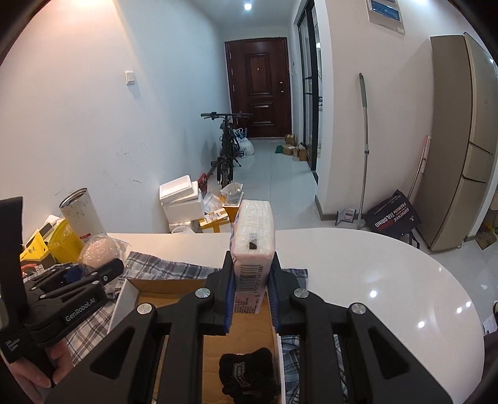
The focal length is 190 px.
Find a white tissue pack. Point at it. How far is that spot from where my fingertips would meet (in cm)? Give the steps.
Where the fingertips would meet: at (249, 260), depth: about 12.9 cm
White tissue pack: at (253, 233), depth: about 9.5 cm
Forward = object depth - fingertip depth = 9.5 - 12.9 = -3.4 cm
Right of the fingertips: about 0.1 cm
Down from the fingertips: about -2.4 cm
Straight-line distance = sqrt(forward^2 + right^2 + down^2) = sqrt((-3.4)^2 + 0.1^2 + (-2.4)^2) = 4.2 cm
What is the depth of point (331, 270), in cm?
30.8
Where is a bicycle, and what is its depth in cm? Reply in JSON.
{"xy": [230, 146], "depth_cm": 229.0}
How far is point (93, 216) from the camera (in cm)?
31.4
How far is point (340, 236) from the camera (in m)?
0.37
